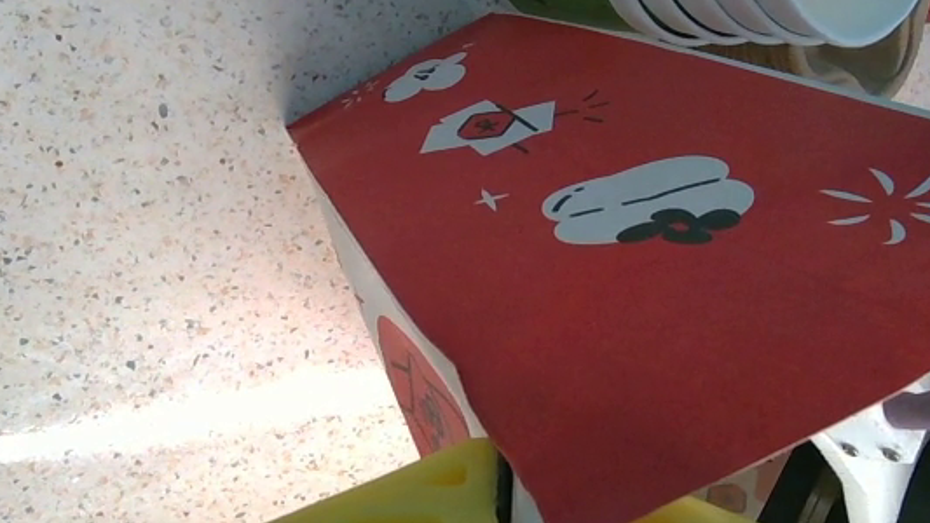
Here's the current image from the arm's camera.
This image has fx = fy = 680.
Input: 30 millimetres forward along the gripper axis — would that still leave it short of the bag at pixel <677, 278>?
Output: no
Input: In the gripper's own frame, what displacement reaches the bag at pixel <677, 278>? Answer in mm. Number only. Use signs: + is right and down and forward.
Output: (24, -22, 16)
